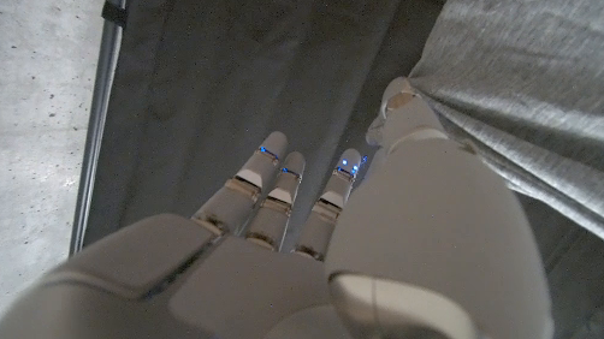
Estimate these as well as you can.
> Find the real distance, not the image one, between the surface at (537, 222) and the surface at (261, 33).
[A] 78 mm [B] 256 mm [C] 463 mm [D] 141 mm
C
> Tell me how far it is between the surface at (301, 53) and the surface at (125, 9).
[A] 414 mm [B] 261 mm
B
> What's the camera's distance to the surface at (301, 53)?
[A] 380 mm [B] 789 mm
A
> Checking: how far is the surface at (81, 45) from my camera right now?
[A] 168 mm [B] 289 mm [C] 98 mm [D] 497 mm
D
